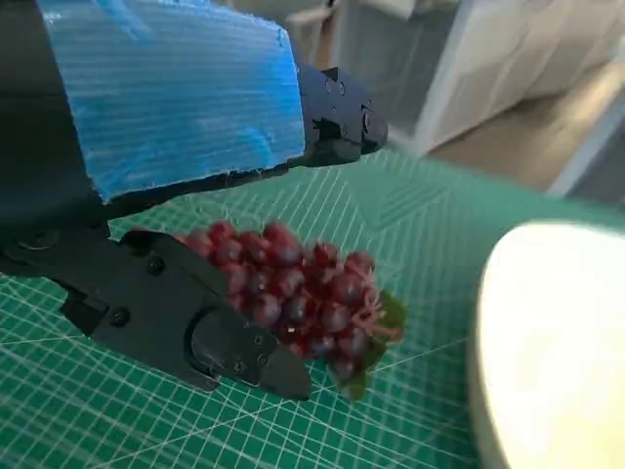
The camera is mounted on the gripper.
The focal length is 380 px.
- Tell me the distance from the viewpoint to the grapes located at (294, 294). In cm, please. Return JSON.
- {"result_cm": 20.0}
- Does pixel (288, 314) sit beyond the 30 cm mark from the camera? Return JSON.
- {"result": false}
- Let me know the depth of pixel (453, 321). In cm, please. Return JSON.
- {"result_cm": 25.7}
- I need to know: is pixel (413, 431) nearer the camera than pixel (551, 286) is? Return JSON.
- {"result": true}
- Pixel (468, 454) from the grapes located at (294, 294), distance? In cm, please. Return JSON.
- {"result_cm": 12.3}
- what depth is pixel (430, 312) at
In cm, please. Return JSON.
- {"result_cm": 26.1}
